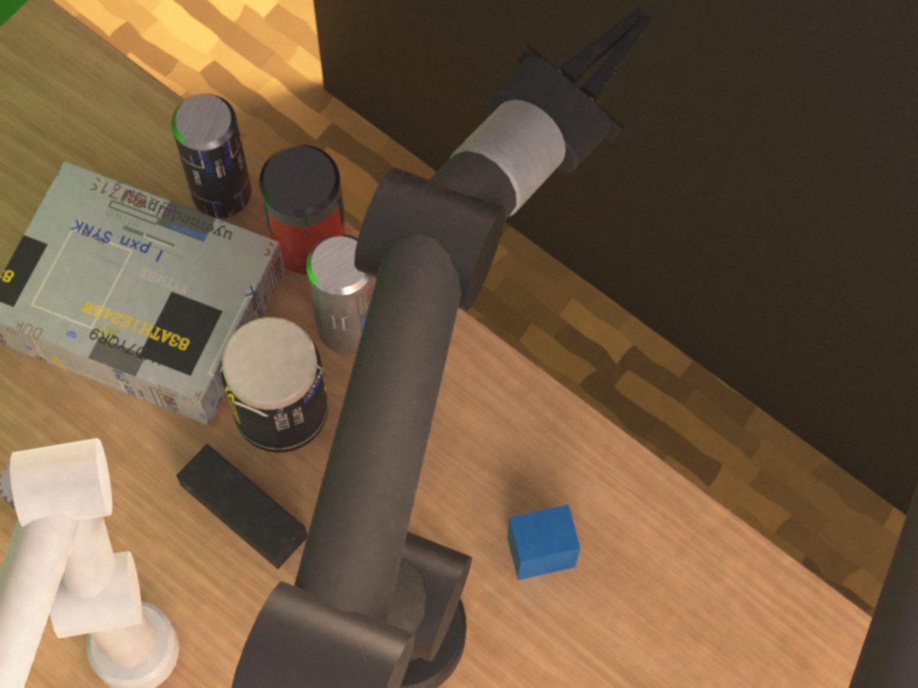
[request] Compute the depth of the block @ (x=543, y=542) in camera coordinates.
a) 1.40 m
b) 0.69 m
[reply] a
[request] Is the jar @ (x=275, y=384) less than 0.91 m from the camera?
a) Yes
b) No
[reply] b
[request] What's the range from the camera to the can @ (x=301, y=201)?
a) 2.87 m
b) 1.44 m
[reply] b
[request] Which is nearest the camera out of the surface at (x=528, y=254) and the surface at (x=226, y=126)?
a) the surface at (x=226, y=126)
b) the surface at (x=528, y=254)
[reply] a
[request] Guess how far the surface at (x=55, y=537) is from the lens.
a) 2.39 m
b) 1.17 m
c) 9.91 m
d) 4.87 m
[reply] b
